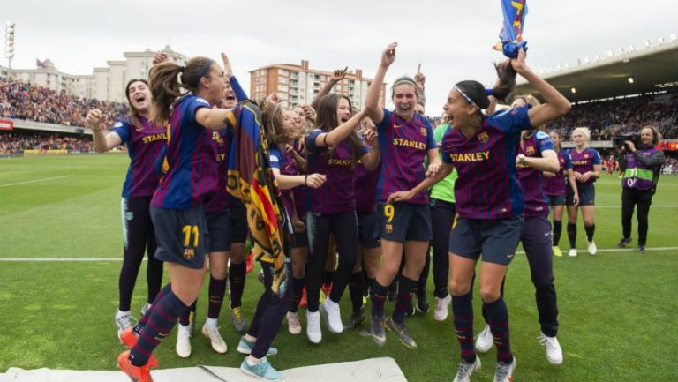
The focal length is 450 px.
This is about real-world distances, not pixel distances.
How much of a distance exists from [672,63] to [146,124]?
127 feet

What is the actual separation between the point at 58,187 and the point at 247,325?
584 inches

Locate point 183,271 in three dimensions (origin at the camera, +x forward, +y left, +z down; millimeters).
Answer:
(2902, 996, 513)

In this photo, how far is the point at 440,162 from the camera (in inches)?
151

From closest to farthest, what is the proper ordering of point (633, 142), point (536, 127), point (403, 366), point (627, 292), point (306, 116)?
point (536, 127) < point (403, 366) < point (306, 116) < point (627, 292) < point (633, 142)

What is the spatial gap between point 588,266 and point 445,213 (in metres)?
3.60

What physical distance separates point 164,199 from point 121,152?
6245 centimetres

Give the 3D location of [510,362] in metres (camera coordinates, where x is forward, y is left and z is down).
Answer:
(3.17, -1.20, 1.20)

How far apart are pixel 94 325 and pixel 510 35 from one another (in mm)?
4119

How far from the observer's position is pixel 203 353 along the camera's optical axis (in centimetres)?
367

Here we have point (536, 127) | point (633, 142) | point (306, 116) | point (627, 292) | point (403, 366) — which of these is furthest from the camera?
point (633, 142)

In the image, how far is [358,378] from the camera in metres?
3.23

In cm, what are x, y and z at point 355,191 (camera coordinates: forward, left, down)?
(453, -16, 1)

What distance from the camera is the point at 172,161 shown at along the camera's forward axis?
114 inches

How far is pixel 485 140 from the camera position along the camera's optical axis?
3102 millimetres

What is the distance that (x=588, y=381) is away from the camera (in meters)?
3.31

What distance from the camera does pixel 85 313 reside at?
14.3 feet

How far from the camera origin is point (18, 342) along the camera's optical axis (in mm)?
3678

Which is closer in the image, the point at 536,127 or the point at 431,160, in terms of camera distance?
the point at 536,127

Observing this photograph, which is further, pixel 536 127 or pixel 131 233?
pixel 131 233

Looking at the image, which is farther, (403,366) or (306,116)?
(306,116)

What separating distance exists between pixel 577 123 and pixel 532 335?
5497cm

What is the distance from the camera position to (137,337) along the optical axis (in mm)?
3367
